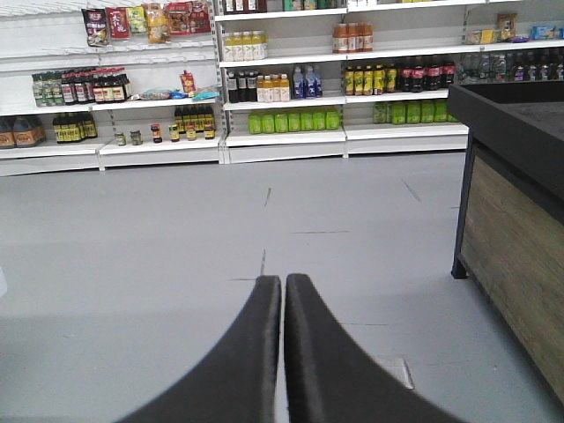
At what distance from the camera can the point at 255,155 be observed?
3.211 m

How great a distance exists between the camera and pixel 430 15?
10.331 ft

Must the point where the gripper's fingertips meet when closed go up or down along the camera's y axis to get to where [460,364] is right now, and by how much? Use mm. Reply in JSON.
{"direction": "down", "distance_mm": 467}

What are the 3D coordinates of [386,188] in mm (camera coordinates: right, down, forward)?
(635, -61, 2609)

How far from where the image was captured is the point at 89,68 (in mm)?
3321

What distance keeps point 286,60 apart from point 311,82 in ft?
0.779

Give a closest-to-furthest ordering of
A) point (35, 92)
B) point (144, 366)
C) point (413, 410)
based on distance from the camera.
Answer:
point (413, 410) < point (144, 366) < point (35, 92)

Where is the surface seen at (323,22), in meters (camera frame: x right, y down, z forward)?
(0.318, -1.282, 3.187)

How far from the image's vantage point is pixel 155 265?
2.003 metres

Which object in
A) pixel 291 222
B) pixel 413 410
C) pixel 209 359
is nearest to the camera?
pixel 413 410

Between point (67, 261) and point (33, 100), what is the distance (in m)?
2.014

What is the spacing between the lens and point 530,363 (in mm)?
1170

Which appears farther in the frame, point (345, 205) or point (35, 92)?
point (35, 92)

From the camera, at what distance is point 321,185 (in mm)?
2703

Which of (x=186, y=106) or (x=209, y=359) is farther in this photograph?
(x=186, y=106)

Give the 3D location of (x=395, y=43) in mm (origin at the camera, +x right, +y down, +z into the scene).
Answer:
(849, -1144, 3234)

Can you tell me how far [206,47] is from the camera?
3.288 metres

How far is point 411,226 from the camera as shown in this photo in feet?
6.992

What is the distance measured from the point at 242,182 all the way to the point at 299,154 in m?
0.569

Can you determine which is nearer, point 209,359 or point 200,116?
point 209,359

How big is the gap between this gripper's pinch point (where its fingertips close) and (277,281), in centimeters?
1.7

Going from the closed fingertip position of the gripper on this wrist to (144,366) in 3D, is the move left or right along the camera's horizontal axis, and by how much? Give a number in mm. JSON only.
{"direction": "left", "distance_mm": 437}

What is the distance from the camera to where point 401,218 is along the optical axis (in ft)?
7.310

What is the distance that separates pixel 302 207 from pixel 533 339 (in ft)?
4.633

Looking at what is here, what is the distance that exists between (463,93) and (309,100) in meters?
1.835

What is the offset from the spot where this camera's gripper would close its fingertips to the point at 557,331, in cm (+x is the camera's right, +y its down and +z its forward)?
(65.6, 28.6, 91.8)

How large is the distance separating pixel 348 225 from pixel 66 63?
2562mm
